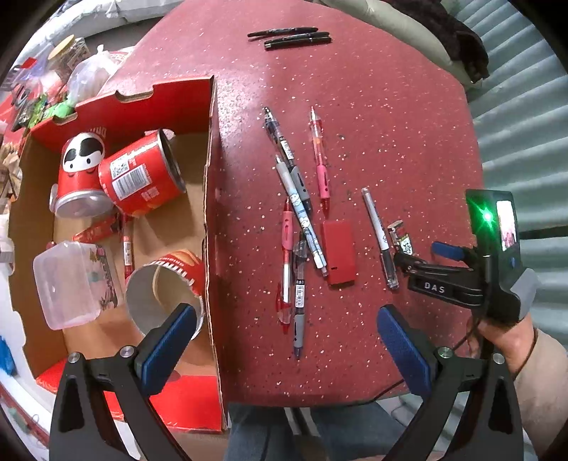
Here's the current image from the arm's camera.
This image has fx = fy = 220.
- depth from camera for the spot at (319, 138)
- Approximately 23.3 cm.
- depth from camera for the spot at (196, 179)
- Approximately 20.7 cm.
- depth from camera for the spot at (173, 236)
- Approximately 20.0 cm.
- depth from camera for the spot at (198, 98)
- Approximately 15.0 cm.
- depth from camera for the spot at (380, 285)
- Approximately 25.0 cm.
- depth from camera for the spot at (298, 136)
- Approximately 23.6 cm.
